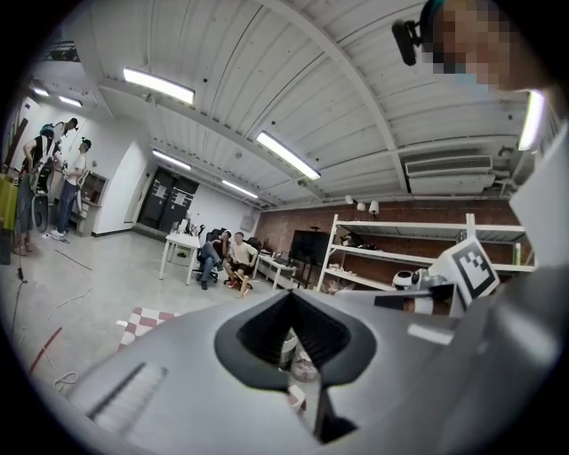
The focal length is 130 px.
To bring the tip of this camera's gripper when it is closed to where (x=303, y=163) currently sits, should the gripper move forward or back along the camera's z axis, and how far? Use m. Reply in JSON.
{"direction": "forward", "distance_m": 1.870}

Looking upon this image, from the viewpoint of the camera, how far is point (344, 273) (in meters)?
1.980

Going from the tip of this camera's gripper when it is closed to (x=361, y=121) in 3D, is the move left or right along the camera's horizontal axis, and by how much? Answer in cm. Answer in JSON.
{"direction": "right", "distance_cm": 92.0}

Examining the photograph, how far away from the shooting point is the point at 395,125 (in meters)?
1.143

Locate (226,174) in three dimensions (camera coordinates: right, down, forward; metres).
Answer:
(-1.924, -1.641, 3.816)

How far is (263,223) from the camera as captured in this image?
579.0 centimetres

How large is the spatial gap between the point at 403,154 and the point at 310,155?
1531 millimetres

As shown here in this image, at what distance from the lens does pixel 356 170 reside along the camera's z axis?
7.518 ft

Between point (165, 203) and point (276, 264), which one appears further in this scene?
point (165, 203)

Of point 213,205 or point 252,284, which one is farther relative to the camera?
point 213,205

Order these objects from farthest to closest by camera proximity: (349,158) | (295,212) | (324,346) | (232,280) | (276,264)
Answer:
(295,212) > (276,264) > (232,280) > (349,158) > (324,346)

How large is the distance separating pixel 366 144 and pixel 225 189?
195.94 inches

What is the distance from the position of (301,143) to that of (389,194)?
6.262 feet

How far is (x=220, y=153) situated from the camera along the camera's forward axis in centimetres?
288.4

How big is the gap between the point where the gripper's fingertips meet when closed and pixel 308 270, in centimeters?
310.0

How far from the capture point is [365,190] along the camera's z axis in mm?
2822

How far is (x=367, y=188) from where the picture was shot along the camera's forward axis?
272.7cm

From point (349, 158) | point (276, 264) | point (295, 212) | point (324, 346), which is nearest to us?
point (324, 346)

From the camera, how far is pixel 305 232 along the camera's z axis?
317.9 centimetres

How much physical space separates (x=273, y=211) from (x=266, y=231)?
2.921 ft

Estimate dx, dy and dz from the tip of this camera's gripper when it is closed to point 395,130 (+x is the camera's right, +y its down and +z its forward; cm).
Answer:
(135.2, -128.4, 108.9)

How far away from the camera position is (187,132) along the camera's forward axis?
2191mm

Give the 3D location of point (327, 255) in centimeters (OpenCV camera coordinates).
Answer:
(68.5, 49.3, 222.8)

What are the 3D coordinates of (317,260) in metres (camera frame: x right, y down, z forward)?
(0.616, 0.698, 2.669)

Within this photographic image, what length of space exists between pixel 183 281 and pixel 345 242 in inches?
117.56

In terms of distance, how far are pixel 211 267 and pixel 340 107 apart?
3.169 metres

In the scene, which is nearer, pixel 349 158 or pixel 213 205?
pixel 349 158
